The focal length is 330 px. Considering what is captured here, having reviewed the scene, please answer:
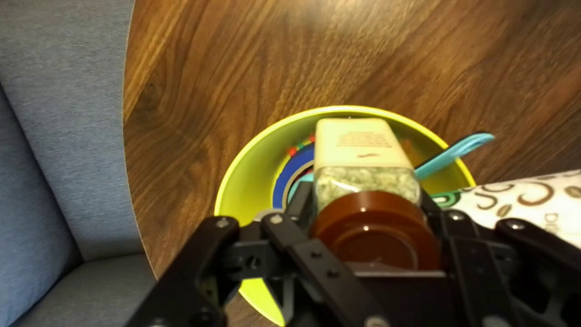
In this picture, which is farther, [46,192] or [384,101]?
[46,192]

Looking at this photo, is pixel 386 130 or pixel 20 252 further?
pixel 20 252

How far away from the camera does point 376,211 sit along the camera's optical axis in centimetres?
11.8

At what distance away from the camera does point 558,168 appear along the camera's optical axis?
0.822ft

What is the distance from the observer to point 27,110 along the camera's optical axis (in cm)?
99.1

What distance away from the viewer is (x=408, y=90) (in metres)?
0.248

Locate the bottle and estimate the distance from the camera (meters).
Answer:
(366, 176), 0.136 meters

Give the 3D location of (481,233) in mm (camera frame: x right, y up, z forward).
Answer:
(68, -25, 121)

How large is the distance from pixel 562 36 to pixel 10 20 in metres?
1.210

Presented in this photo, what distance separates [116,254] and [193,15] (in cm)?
110.9

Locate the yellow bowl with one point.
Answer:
(247, 181)

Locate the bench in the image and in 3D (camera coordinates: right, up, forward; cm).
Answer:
(67,100), at (-65.1, 18.7, 96.4)

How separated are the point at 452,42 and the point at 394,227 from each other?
0.176m

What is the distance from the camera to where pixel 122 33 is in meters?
0.881

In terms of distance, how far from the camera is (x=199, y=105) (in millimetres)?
276

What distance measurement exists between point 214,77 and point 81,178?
989mm

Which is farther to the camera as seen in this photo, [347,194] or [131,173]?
[131,173]

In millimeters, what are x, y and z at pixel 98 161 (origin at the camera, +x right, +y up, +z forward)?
(-595, 12, 1018)

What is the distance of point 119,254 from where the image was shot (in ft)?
3.724

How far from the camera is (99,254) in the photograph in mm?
1142
